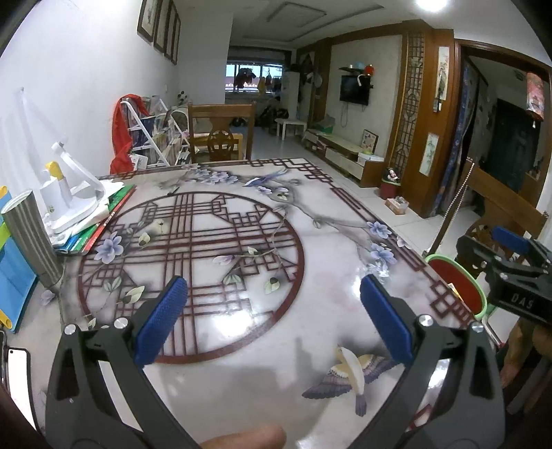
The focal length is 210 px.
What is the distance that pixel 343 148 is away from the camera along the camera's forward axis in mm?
2898

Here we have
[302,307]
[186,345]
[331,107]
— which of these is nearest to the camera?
[186,345]

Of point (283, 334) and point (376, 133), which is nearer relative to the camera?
point (283, 334)

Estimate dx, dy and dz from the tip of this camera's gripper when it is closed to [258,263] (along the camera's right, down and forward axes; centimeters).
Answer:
(-2.6, 4.2, 21.1)

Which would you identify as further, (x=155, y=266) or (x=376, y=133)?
(x=376, y=133)

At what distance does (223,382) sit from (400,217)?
93.64 inches

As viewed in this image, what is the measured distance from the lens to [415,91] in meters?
1.760

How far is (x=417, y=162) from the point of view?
2043 millimetres

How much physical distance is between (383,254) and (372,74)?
320.6 centimetres

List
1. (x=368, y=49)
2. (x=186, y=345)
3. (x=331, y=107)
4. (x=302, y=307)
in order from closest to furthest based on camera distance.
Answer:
(x=186, y=345)
(x=302, y=307)
(x=368, y=49)
(x=331, y=107)

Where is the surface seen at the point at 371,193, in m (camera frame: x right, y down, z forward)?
(1.240, -0.301, 2.515)

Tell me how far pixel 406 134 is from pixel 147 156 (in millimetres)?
2652

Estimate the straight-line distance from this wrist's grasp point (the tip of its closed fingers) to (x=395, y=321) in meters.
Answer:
0.079

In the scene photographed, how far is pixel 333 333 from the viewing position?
0.238 meters

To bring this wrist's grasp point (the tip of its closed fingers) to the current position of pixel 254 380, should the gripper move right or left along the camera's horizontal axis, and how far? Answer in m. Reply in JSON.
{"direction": "left", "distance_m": 0.022}

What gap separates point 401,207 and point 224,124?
199.6cm

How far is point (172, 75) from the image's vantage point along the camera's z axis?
87.75 inches

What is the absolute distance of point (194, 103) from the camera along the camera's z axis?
3108 millimetres

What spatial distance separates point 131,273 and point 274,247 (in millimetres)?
258

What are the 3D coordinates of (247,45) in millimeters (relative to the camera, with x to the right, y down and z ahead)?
(-658, -4129, 3856)

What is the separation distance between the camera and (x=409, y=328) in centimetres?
6.3

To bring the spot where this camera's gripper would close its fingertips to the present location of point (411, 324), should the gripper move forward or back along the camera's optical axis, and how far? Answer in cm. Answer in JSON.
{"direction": "back", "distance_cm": 6.6}

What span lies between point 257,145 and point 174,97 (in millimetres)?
1848

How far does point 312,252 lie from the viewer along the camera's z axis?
374mm

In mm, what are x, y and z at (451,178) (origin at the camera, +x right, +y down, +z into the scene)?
(2154, -463, 1896)

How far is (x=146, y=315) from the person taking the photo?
2.82 inches
